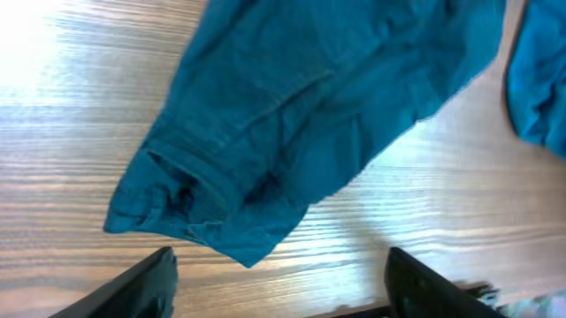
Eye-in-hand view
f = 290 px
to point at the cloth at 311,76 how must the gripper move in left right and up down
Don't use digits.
Right: three centimetres and up: two centimetres
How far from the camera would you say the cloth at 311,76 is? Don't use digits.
Twenty-nine centimetres
